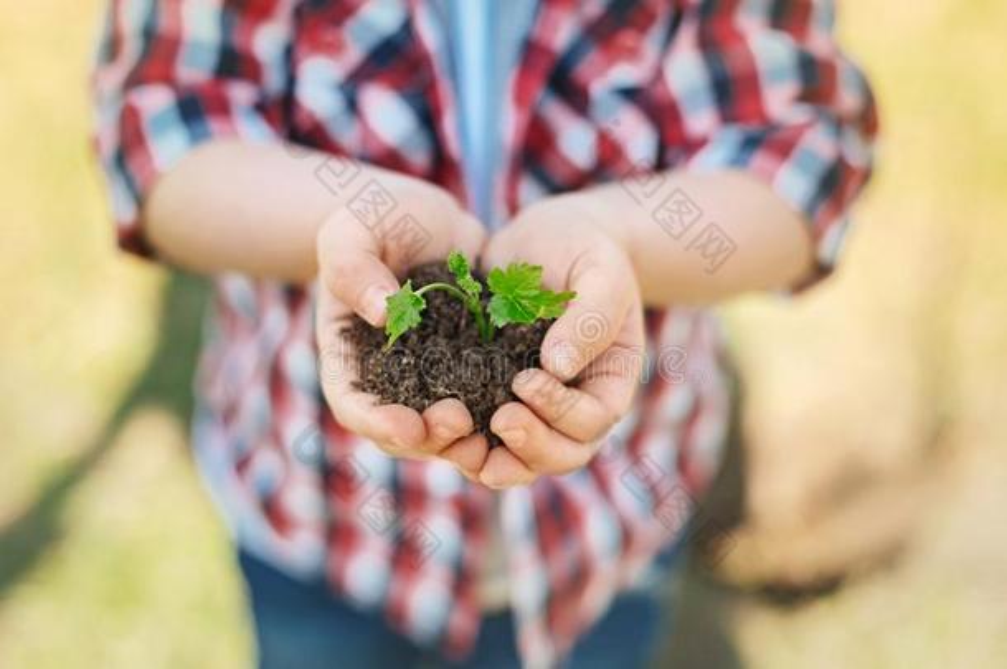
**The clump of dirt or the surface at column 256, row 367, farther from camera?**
The surface at column 256, row 367, by depth.

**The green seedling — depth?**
It's about 67.5 cm away.

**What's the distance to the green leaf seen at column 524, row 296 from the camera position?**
Approximately 65.1 cm.

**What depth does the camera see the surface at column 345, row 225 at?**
Approximately 65.8 cm.

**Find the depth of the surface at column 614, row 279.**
I'd estimate 65.4 cm.

